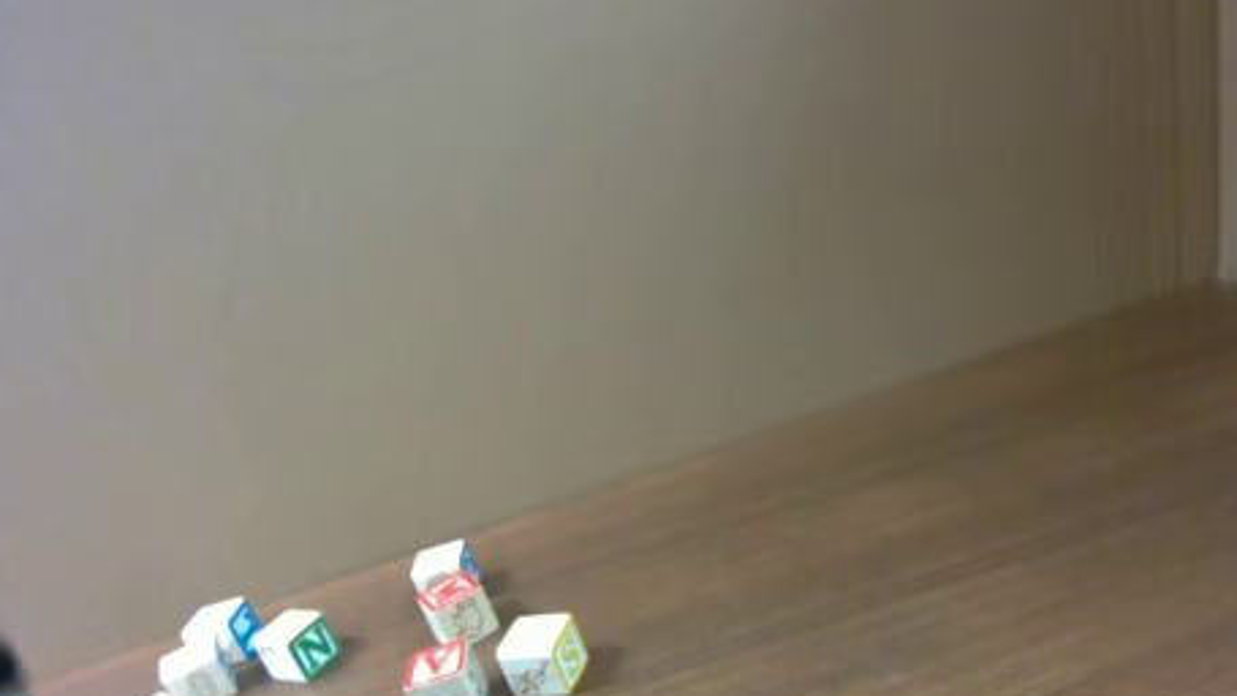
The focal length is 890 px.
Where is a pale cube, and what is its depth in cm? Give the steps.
Pixel: (539, 653)
Edges: (498, 658), (585, 651)
Span in pixels = sqrt((585 - 498)**2 + (658 - 651)**2) = 87 px
True span ~ 4.2 cm
Depth = focal length * true span / span in pixels = 890 * 4.2 / 87 = 43.0 cm
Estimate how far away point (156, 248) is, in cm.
52.5
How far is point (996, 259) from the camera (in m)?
0.65
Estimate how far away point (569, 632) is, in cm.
43.6
